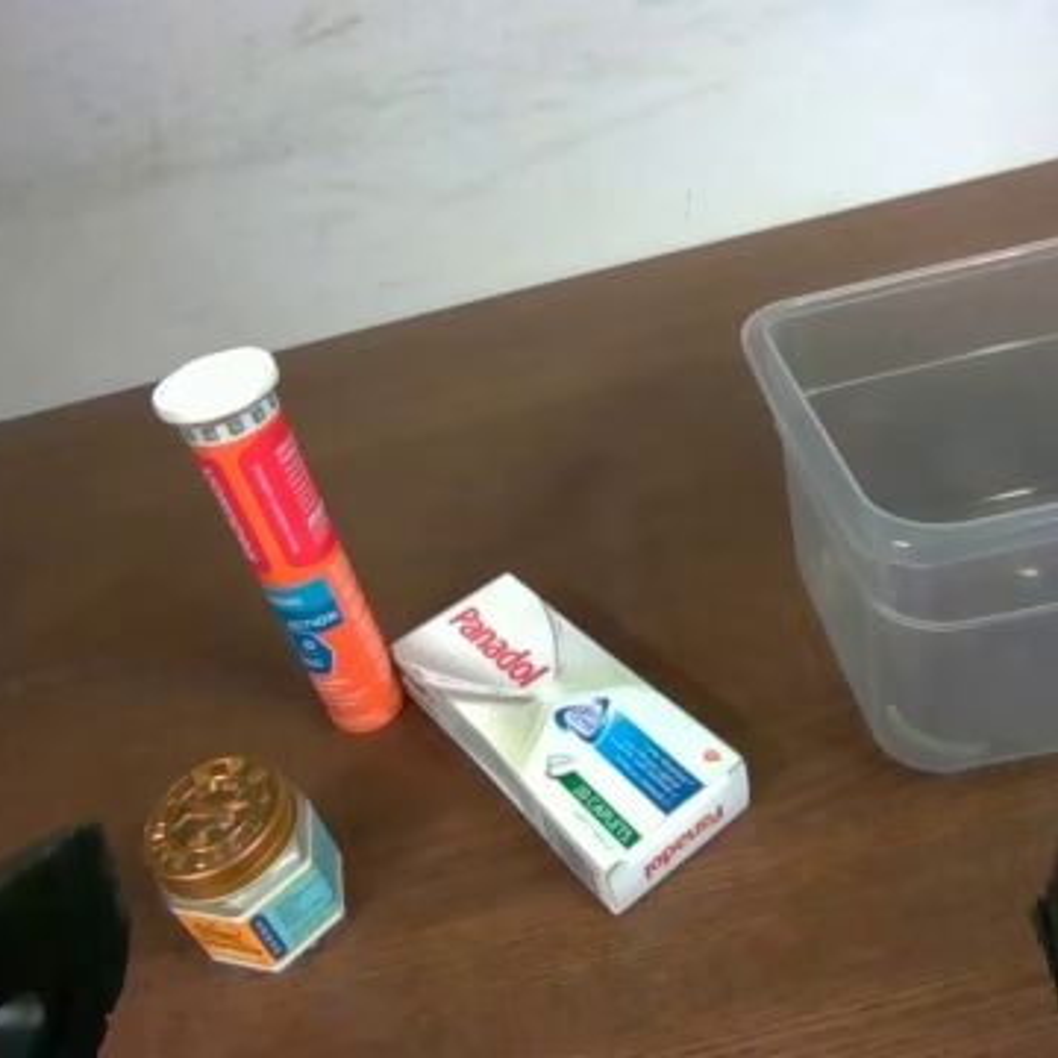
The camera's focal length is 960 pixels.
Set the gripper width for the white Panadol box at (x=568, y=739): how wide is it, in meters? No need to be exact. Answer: 0.05 m
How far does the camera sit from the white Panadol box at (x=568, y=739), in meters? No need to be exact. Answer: 0.28 m
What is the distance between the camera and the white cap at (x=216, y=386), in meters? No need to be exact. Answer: 0.26 m
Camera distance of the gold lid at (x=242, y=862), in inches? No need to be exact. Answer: 10 in
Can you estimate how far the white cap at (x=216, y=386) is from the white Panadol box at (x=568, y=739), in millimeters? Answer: 140 mm
